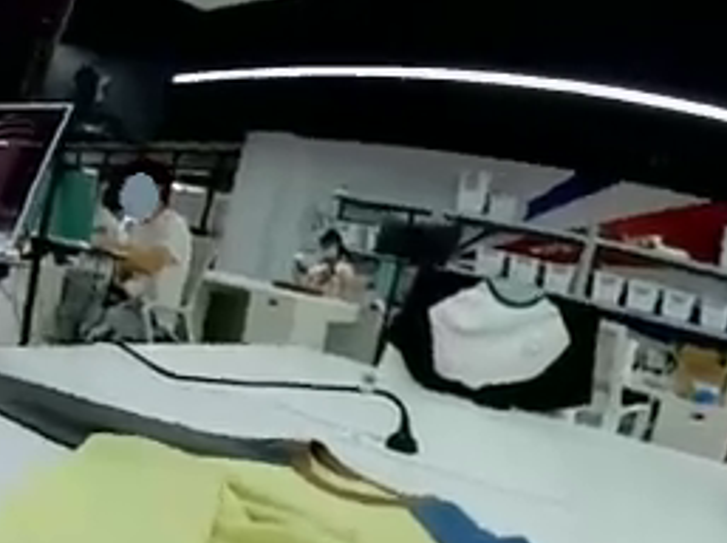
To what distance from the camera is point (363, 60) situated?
14.834 feet

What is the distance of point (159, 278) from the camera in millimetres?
2546

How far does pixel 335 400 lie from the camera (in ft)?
2.846

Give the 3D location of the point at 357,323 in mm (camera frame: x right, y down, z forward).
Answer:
(-42, 380, 4376)

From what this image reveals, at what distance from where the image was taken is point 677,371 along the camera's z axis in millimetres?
2793

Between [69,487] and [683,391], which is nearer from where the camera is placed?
[69,487]

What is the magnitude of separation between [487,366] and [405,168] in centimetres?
476.0

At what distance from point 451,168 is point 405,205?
0.557 metres

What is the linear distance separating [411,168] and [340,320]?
2182mm

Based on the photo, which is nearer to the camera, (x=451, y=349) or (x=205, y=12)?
(x=451, y=349)

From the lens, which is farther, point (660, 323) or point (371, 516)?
point (660, 323)

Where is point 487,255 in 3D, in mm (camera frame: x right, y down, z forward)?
(1129, -152, 5402)

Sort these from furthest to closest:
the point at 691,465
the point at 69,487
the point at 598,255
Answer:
the point at 598,255 > the point at 691,465 > the point at 69,487

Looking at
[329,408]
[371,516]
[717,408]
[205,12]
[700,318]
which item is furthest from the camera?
[700,318]

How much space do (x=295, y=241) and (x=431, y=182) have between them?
149.2cm

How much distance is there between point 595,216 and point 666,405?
2790mm

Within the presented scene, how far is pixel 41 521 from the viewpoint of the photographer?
0.997 ft

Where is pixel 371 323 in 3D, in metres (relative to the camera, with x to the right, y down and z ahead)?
(0.063, 0.391, 4.481)

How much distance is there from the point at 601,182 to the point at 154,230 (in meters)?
4.008

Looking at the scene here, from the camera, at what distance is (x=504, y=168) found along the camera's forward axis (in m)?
5.491

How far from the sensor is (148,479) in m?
0.391

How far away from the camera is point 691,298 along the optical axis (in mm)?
4508

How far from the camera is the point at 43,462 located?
1.315 ft
